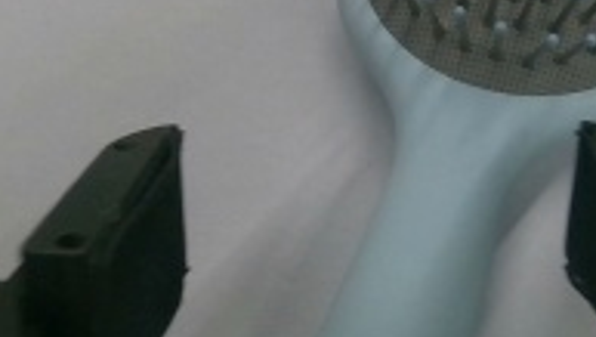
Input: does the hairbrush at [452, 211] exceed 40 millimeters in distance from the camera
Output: Yes.
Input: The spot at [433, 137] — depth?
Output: 12.0 centimeters.
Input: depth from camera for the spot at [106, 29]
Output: 15.6 centimeters.
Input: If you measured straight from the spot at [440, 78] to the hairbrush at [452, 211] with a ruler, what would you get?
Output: 2.9 centimeters.
